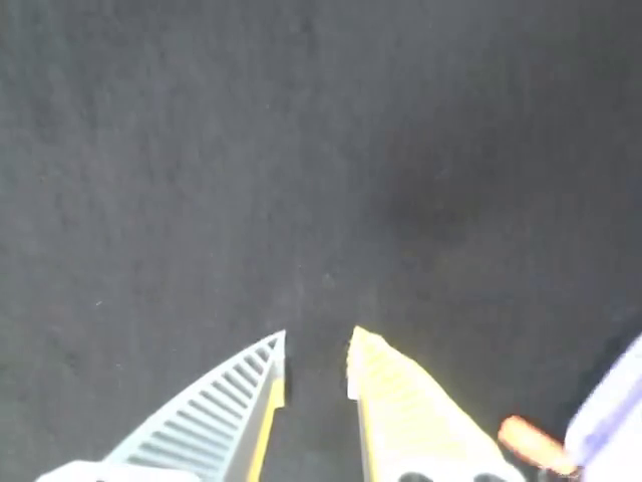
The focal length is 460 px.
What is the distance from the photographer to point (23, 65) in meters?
0.144

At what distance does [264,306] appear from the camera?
19.8cm

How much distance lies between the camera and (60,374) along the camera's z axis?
0.730 ft

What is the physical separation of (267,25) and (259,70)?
1.3 centimetres

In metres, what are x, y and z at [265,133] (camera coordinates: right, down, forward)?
(-0.015, -0.035, 0.156)

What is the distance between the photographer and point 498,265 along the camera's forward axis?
0.611 ft

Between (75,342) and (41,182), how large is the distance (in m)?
0.084

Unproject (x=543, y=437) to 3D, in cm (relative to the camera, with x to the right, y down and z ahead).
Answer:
(12.6, 10.9, 24.7)

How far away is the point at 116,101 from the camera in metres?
0.150

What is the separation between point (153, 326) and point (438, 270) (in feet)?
0.416

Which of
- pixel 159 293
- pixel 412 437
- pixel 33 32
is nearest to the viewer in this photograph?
pixel 412 437

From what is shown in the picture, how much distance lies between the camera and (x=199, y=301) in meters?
0.197

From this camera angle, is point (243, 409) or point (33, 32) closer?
point (243, 409)

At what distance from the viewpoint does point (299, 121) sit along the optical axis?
15.3cm

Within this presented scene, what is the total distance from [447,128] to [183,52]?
9.0 cm

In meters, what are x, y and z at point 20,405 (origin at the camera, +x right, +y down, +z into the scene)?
(-0.151, 0.088, 0.237)

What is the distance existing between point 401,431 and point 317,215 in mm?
100

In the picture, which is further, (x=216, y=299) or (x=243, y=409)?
(x=216, y=299)

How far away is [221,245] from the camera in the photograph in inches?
7.10

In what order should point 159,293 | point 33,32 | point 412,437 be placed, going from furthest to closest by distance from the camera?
point 159,293 → point 33,32 → point 412,437

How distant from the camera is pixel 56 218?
0.176 meters

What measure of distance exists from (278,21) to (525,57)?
0.078 meters

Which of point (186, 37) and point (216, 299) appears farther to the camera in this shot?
point (216, 299)
